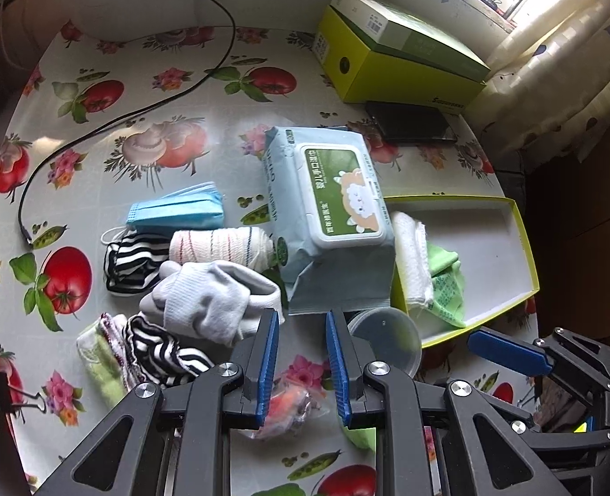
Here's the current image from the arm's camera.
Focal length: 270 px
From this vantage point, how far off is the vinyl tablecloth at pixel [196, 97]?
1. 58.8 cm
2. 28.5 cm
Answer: 2. 28.5 cm
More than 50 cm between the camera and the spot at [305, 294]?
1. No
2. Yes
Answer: 1. No
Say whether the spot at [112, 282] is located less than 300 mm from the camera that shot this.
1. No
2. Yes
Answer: 2. Yes
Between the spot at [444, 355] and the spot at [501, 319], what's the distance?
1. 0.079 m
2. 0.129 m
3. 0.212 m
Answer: 2. 0.129 m
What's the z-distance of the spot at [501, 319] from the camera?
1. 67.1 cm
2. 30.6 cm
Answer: 2. 30.6 cm
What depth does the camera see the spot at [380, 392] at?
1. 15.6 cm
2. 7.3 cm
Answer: 2. 7.3 cm
